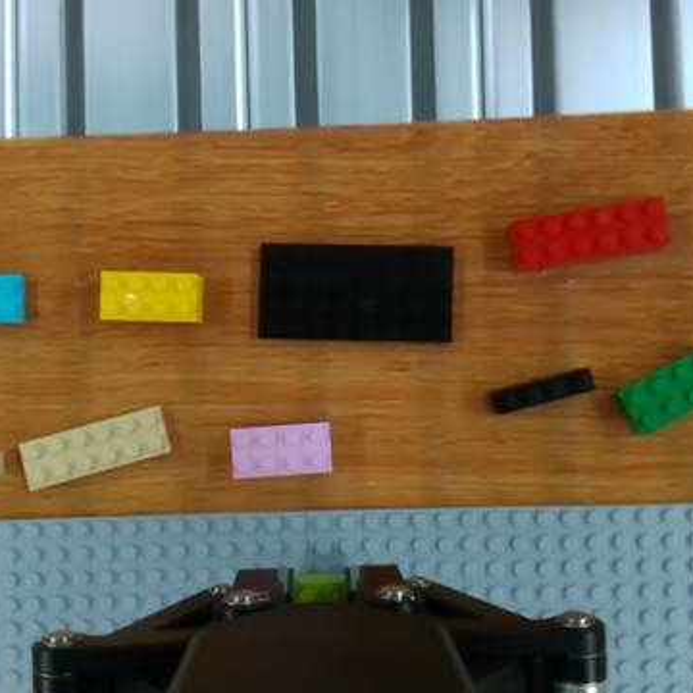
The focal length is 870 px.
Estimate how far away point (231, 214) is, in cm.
28.6
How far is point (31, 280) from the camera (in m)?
0.288
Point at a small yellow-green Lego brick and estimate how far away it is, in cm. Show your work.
Position in the image: (145, 297)
Edges: (101, 297), (203, 297)
Size in pixels = 203 - 101 = 102 px
Actual size: about 3.2 cm
Distance = focal length * actual size / size in pixels = 870 * 3.2 / 102 = 27.3 cm
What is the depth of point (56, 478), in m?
0.280
